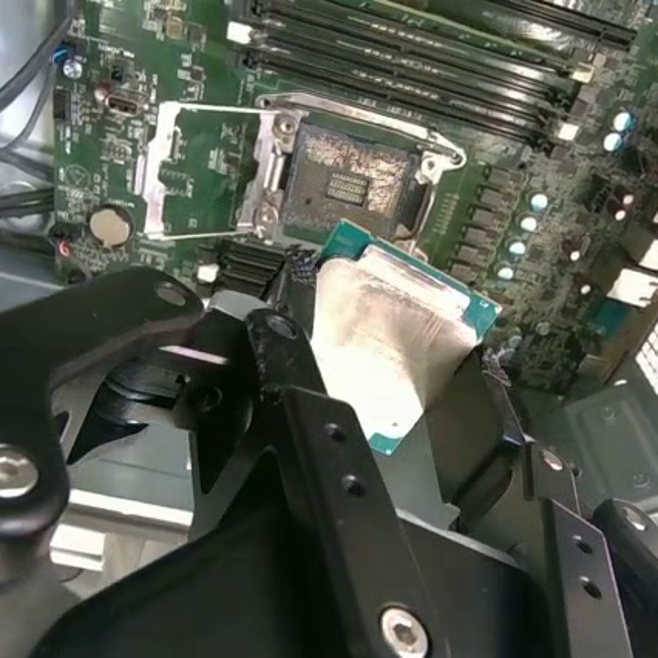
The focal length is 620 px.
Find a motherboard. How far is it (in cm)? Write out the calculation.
Location: (488, 135)
Edges: (56, 196), (657, 196)
Span in pixels = 657 − 56 = 601 px
Real span ≈ 30.0 cm
Distance = focal length × real span / span in pixels = 620 × 30.0 / 601 = 30.9 cm
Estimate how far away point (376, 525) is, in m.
0.07
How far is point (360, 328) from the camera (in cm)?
14.5
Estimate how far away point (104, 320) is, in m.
0.09
